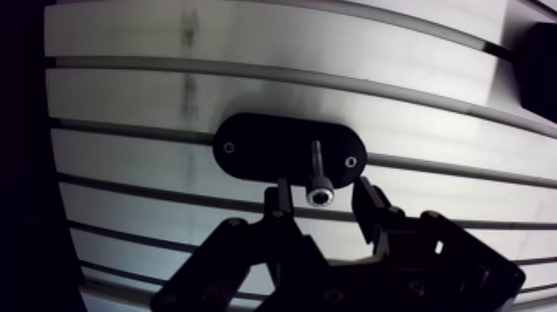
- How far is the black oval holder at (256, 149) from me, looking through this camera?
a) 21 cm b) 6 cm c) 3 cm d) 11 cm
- a)
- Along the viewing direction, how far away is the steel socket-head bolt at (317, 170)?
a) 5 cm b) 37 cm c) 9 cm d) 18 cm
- d)
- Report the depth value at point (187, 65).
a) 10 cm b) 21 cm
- b)
